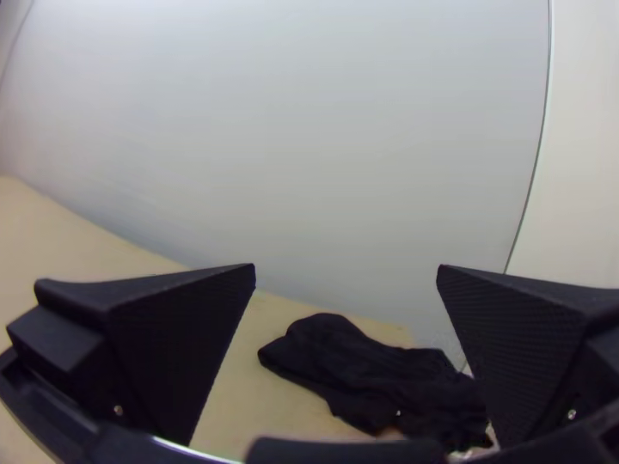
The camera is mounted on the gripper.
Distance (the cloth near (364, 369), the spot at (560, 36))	101.9 centimeters.
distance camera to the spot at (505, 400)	5.6 centimeters.
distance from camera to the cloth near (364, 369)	35.6 centimeters.
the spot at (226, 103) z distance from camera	57.5 centimeters.
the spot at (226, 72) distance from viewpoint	56.1 centimeters.
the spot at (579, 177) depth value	54.0 centimeters.
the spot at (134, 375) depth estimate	5.0 centimeters.
